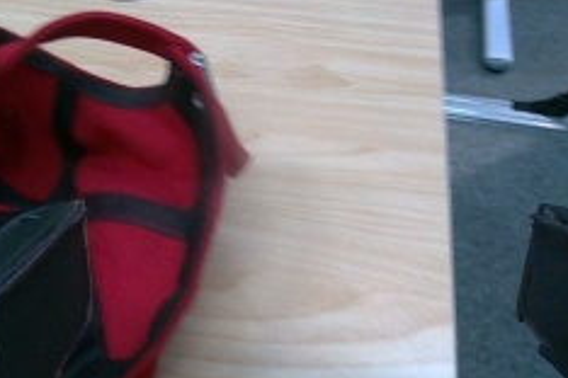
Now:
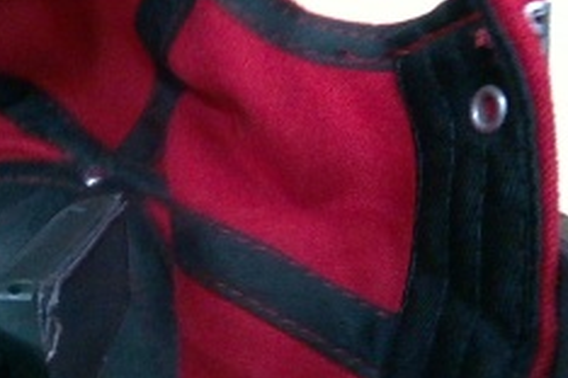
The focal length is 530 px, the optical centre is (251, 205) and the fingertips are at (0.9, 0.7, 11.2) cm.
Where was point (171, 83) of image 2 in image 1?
[71, 157]
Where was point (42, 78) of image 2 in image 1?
out of view
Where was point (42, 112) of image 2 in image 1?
out of view
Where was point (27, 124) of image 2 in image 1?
out of view
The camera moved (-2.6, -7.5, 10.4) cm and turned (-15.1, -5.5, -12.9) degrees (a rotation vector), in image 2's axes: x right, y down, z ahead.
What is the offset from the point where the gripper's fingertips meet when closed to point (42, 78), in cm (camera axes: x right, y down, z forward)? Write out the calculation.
Same point in image 1: out of view, so can't triangulate
Depth: about 15.5 cm
Right of the camera = (x - centre x) * depth / focal length = (42 - 251) * 15.5 / 530 = -6.1 cm
Down from the camera = (y - centre y) * depth / focal length = (78 - 205) * 15.5 / 530 = -3.7 cm
Offset = (right, down, depth) - fingertips = (-6.1, -3.7, 15.5) - (0.9, 0.7, 11.2) = (-7.0, -4.4, 4.3) cm
If I closed now, would that point be between the fingertips? no
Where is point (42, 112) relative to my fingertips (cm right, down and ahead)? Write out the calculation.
Same point in image 1: out of view, so can't triangulate
Depth: about 16.1 cm
Right of the camera = (x - centre x) * depth / focal length = (42 - 251) * 16.1 / 530 = -6.3 cm
Down from the camera = (y - centre y) * depth / focal length = (112 - 205) * 16.1 / 530 = -2.8 cm
Offset = (right, down, depth) - fingertips = (-6.3, -2.8, 16.1) - (0.9, 0.7, 11.2) = (-7.2, -3.5, 4.9) cm
If I closed now, would that point be between the fingertips? no
